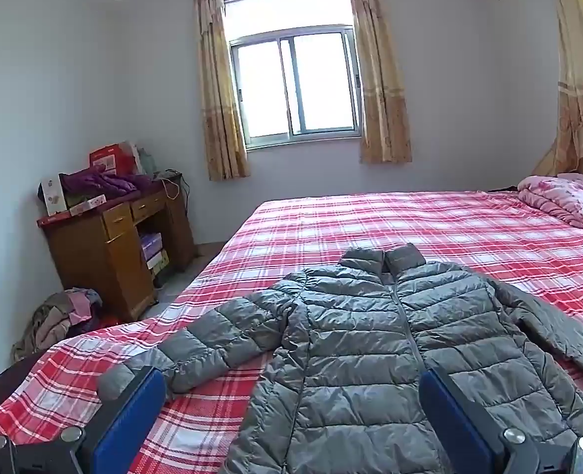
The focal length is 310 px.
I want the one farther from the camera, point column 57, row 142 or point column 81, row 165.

Point column 81, row 165

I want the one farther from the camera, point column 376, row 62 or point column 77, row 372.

Point column 376, row 62

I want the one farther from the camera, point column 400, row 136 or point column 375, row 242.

Point column 400, row 136

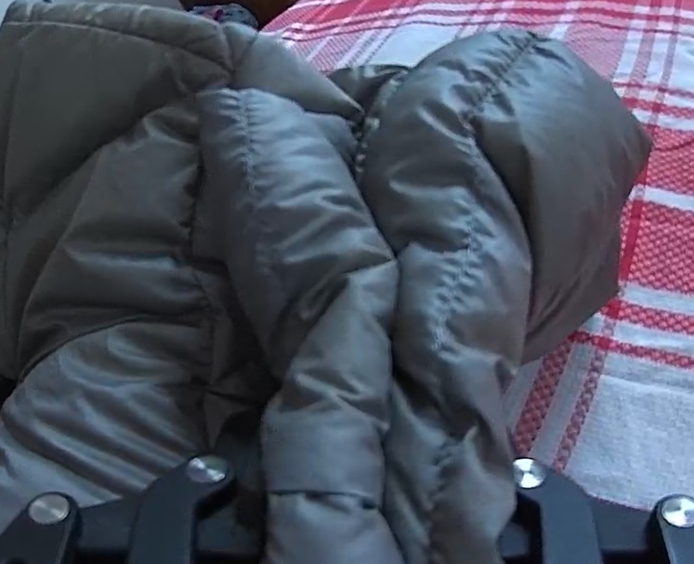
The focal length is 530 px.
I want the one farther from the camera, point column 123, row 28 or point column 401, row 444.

Point column 123, row 28

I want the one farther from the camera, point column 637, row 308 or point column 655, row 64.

Point column 655, row 64

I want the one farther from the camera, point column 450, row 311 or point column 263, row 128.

Point column 263, row 128

